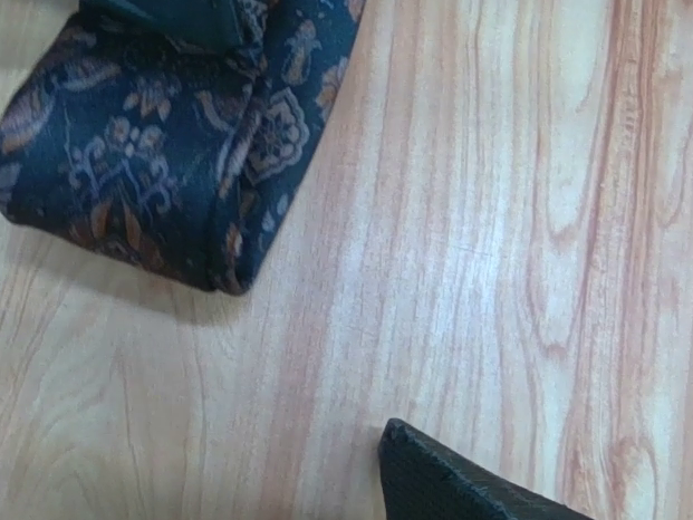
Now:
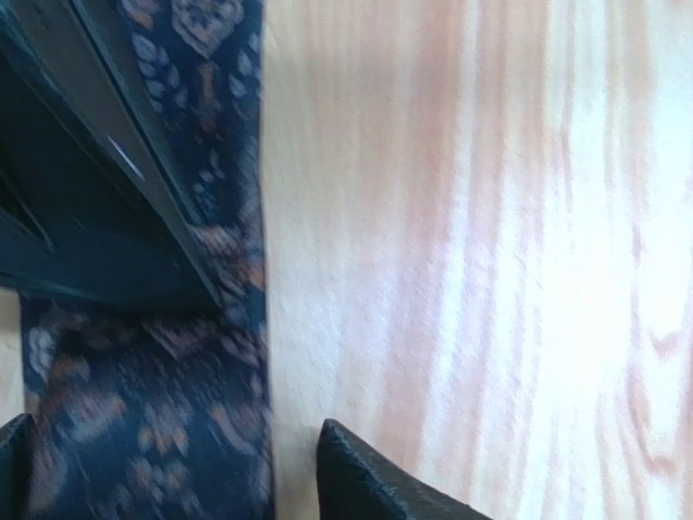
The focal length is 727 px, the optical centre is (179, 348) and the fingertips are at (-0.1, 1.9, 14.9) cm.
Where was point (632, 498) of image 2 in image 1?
[526, 381]
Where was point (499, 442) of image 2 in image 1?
[403, 327]
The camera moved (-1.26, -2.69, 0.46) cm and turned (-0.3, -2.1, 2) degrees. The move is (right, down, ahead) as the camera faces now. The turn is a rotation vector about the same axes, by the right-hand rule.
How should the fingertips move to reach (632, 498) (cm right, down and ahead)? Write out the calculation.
Match in image 1: (526, 381)
Lens distortion: small
Without the rotation = (526, 381) rotated by (0.3, 2.1, -2) degrees = (560, 365)
Parallax in y = 365 − 498 = -133 px
Pixels from centre = 365 − 348 = 17 px
Depth = (focal length × move down − pixels from centre × move ahead) / parallax = (727 × (-2.69) − 17 × 0.46) / (-133) = (-1955.63 − 7.82) / (-133) = -1963.45 / (-133) = 14.8 cm
Right of the camera = (x − centre x) × depth / focal length = (632 − 179) × 14.8 / 727 = 9.2 cm
Down from the camera = (y − centre y) × depth / focal length = (498 − 348) × 14.8 / 727 = 3.1 cm
From the fingertips = (right, down, depth) − fingertips = (9.2, 3.1, 14.8) − (-0.1, 1.9, 14.9) = (9.3, 1.2, -0.1) cm
If I closed now, would that point be between the fingertips? no
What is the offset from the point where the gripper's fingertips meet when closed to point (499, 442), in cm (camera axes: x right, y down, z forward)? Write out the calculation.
Match in image 1: (403, 327)
Lens distortion: small
Without the rotation = (403, 327) rotated by (0.3, 2.1, -2) degrees = (432, 315)
Parallax in y = 315 − 442 = -127 px
Pixels from centre = 315 − 348 = -33 px
Depth = (focal length × move down − pixels from centre × move ahead) / parallax = (727 × (-2.69) − (-33) × 0.46) / (-127) = (-1955.63 − (-15.18)) / (-127) = -1940.45 / (-127) = 15.3 cm
Right of the camera = (x − centre x) × depth / focal length = (499 − 179) × 15.3 / 727 = 6.7 cm
Down from the camera = (y − centre y) × depth / focal length = (442 − 348) × 15.3 / 727 = 2.0 cm
From the fingertips = (right, down, depth) − fingertips = (6.7, 2.0, 15.3) − (-0.1, 1.9, 14.9) = (6.8, 0.1, 0.4) cm
If I closed now, would that point be between the fingertips? no
